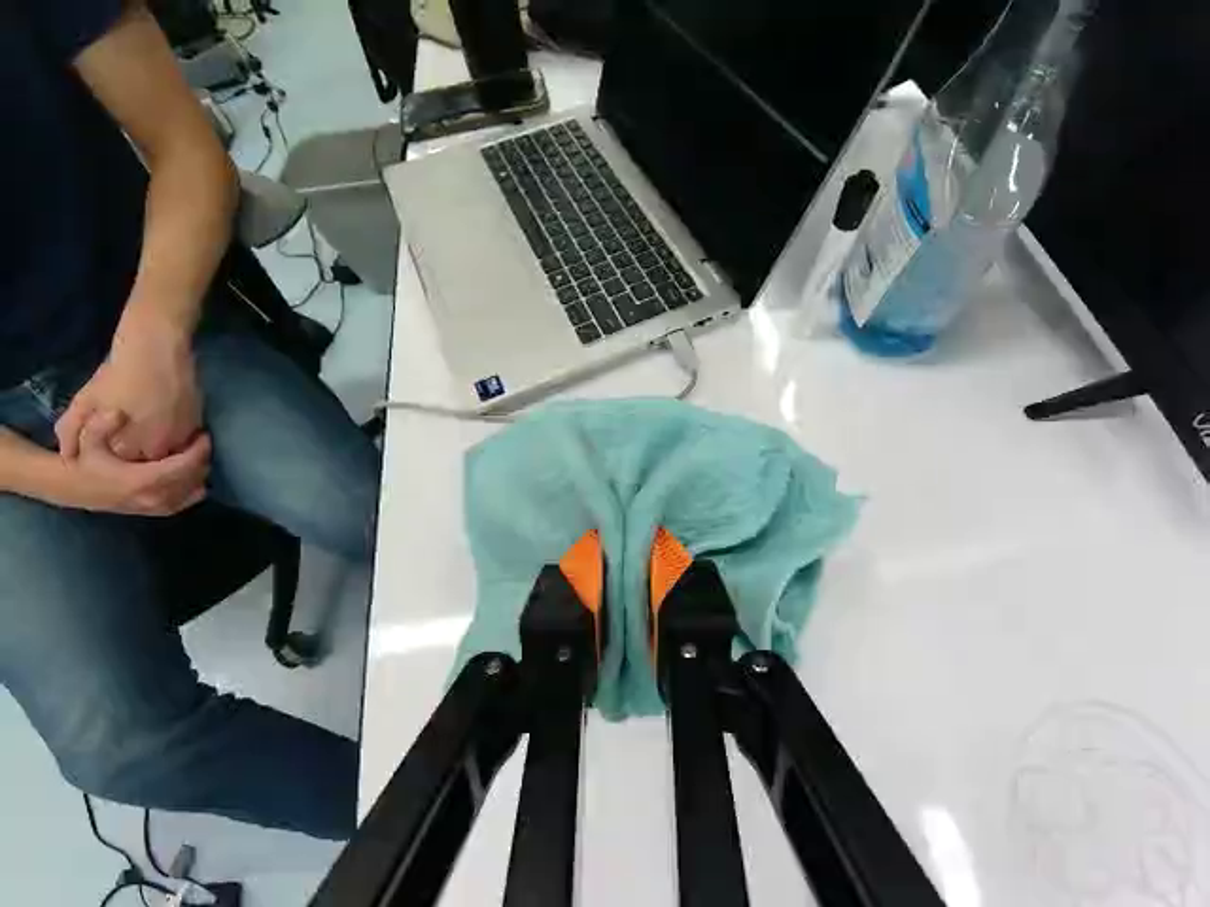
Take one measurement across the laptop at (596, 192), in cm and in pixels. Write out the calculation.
Real size ≈ 34.4 cm
Endpoints: (416, 267), (893, 69)
Apparent size = √((893 − 416)² + (267 − 69)²) = 516 px
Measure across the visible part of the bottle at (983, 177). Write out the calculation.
Real size ≈ 7.1 cm
Endpoints: (911, 139), (1031, 203)
Apparent size = √((1031 − 911)² + (203 − 139)²) = 136 px
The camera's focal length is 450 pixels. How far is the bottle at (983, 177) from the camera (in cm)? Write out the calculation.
Distance from the camera = focal length × real size ÷ apparent size = 450 × 7.1 ÷ 136 = 23.5 cm
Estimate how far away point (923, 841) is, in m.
0.21
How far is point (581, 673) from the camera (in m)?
0.12
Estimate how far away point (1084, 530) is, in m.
0.27
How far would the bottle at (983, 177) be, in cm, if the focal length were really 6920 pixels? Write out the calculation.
Distance from the camera = focal length × real size ÷ apparent size = 6920 × 7.1 ÷ 136 = 361.3 cm
